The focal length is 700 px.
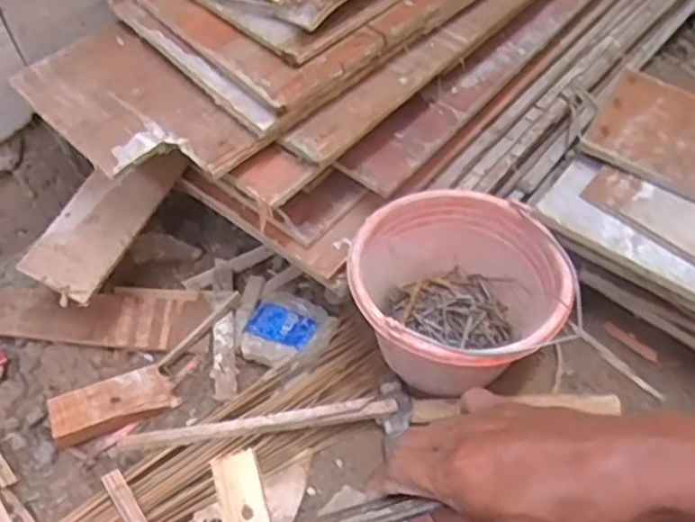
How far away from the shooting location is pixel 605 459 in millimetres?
322

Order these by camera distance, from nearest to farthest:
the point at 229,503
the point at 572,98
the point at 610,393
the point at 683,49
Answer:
the point at 229,503 → the point at 610,393 → the point at 572,98 → the point at 683,49

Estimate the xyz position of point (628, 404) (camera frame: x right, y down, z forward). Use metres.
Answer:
(0.357, 0.182, 0.893)

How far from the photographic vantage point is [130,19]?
0.881 metres

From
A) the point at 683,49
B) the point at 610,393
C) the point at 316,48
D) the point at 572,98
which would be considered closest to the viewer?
the point at 316,48

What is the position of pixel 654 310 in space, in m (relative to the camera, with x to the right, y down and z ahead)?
(0.385, 0.063, 0.880)

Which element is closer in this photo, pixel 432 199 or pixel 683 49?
pixel 432 199

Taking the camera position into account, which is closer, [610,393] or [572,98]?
[610,393]

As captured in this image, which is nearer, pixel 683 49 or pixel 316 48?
pixel 316 48

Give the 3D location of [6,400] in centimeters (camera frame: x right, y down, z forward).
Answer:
(-45.0, 18.5, 92.8)

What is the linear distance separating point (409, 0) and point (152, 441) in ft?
1.998

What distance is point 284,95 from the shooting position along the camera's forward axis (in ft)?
2.524

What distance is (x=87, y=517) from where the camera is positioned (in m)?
0.764

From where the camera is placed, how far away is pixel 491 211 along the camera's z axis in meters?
0.897

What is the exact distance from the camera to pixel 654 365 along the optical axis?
941 mm

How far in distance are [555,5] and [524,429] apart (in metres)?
0.868

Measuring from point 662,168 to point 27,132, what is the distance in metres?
0.834

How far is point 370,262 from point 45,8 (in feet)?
1.699

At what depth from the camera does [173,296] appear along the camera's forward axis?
1019 millimetres

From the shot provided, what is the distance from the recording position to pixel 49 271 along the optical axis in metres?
0.874

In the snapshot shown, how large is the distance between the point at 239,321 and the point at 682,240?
1.897 feet

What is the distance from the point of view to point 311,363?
3.054ft

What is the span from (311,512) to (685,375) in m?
0.518
